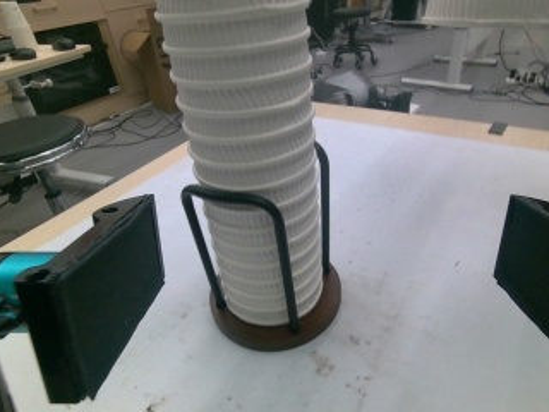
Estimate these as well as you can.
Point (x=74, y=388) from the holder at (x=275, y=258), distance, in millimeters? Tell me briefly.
Measured in 3D, the distance from point (x=74, y=388) to the holder at (x=275, y=258) is 175 mm.

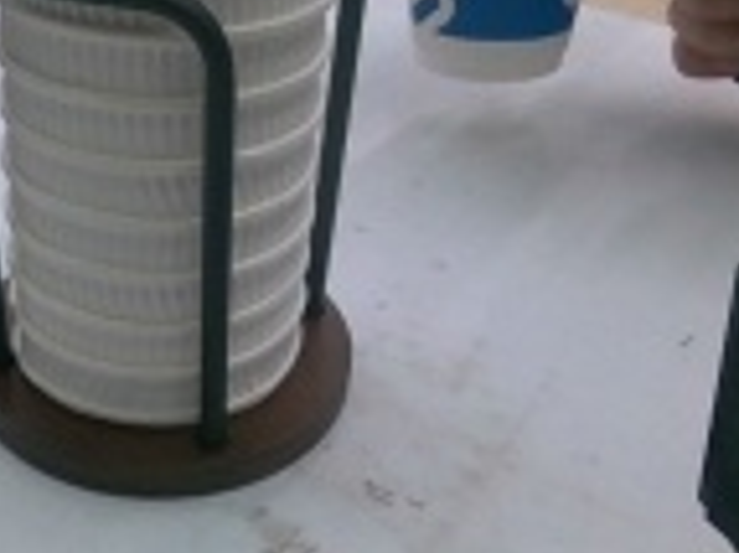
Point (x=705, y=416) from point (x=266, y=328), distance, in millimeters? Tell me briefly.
Measured in 3D, the distance from point (x=705, y=416) to point (x=266, y=328) is 133 mm.

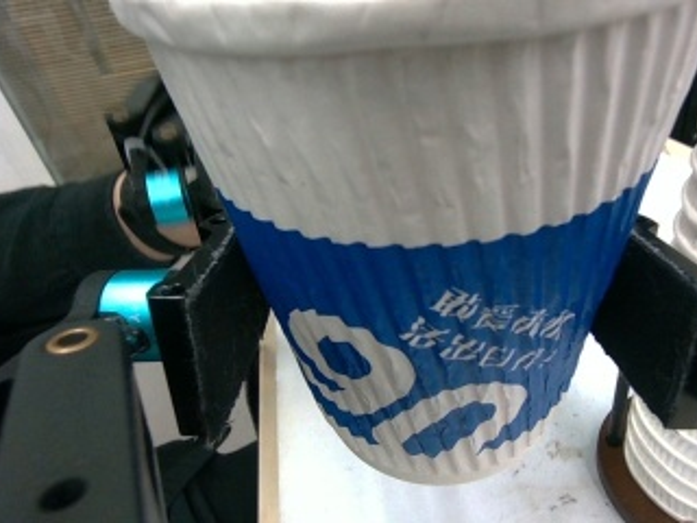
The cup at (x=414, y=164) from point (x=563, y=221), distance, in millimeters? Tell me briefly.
Measured in 3D, the distance from the cup at (x=414, y=164) to point (x=563, y=221) is 22 mm.

